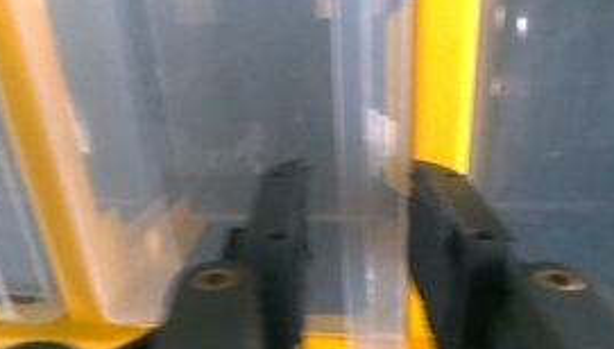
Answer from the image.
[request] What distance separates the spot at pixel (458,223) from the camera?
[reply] 7.5 centimeters
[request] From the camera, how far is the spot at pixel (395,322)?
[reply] 10.1 centimeters
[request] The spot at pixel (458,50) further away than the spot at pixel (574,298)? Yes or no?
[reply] yes
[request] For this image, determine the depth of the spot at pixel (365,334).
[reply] 10.4 centimeters
